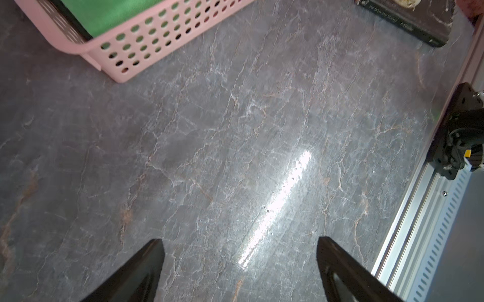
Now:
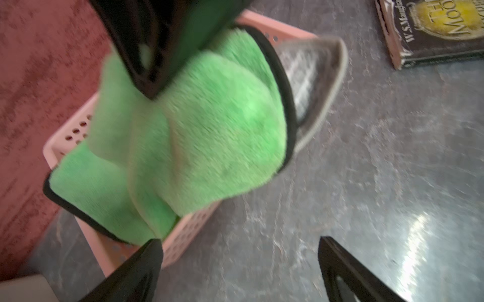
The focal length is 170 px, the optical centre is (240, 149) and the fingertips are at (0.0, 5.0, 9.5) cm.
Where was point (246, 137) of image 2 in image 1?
out of view
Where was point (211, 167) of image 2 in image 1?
out of view
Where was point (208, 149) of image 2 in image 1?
out of view
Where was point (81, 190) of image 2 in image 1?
out of view
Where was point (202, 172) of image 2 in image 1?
out of view
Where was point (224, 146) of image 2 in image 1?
out of view
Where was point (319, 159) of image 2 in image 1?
[284, 44]
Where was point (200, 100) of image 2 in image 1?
out of view
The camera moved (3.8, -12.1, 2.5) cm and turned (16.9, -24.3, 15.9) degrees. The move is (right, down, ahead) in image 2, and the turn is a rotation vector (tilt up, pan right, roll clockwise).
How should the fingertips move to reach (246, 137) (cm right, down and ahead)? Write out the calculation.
Same point in image 1: out of view, so can't triangulate
Depth: about 10.0 cm
Right of the camera = (x - centre x) * depth / focal length = (246 - 240) * 10.0 / 170 = 0.4 cm
Down from the camera = (y - centre y) * depth / focal length = (137 - 149) * 10.0 / 170 = -0.7 cm
Offset = (right, down, depth) - fingertips = (0.4, -0.7, 10.0) - (0.0, 5.0, 9.5) = (0.4, -5.7, 0.5) cm
Between the fingers? no
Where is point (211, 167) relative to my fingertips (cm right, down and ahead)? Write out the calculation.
Same point in image 1: out of view, so can't triangulate
Depth: about 10.5 cm
Right of the camera = (x - centre x) * depth / focal length = (211 - 240) * 10.5 / 170 = -1.8 cm
Down from the camera = (y - centre y) * depth / focal length = (167 - 149) * 10.5 / 170 = 1.1 cm
Offset = (right, down, depth) - fingertips = (-1.8, 1.1, 10.5) - (0.0, 5.0, 9.5) = (-1.8, -3.9, 1.0) cm
Between the fingers? no
